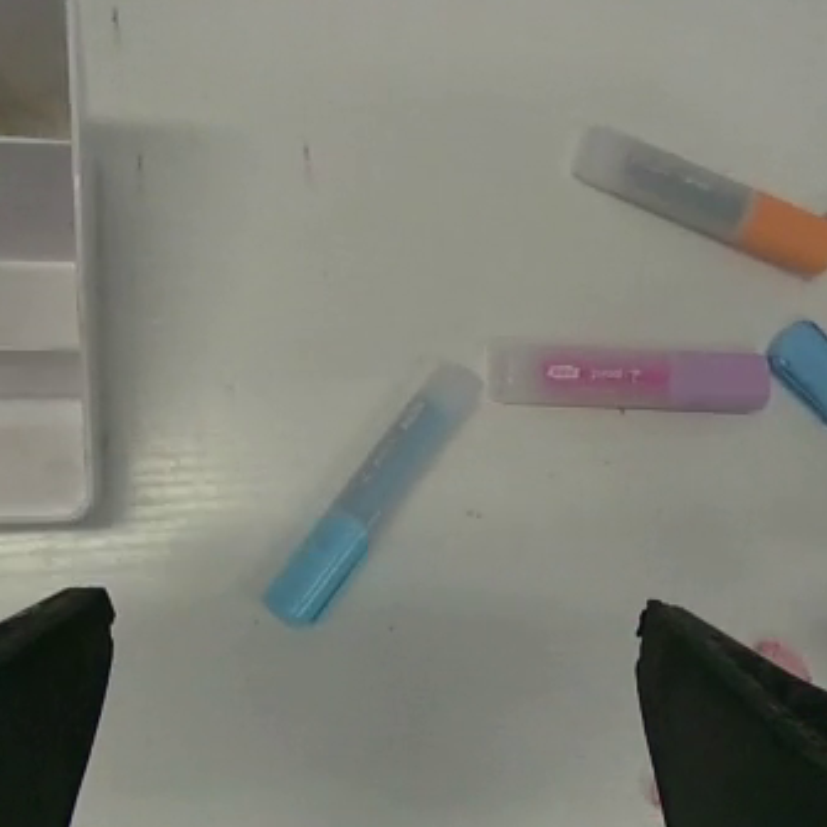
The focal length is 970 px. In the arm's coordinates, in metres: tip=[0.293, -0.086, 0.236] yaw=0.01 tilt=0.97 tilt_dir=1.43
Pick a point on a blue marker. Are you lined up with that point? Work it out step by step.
Blue marker: pixel (327, 559)
Where the gripper would land if it went straight down: (261, 592)
Error right in the picture ≈ 0.023 m
Error up in the picture ≈ 0.012 m
Picture right, in the arm's axes = (cos(yaw), sin(yaw)) = (cos(0.01), sin(0.01)) = (1.000, 0.010)
Picture up, in the arm's axes = (-sin(yaw), cos(yaw)) = (-0.010, 1.000)
Move = error right · picture right + error up · picture up = 0.023 · (1.000, 0.010) + 0.012 · (-0.010, 1.000) = (0.023, 0.012) m
New position = tip + move = (0.293, -0.086) + (0.023, 0.012) = (0.316, -0.074) m
Length of the move = √(0.023² + 0.012²) = 0.026 m
Lined up (within 0.02 m)? 0.026 ≥ 0.02, so no
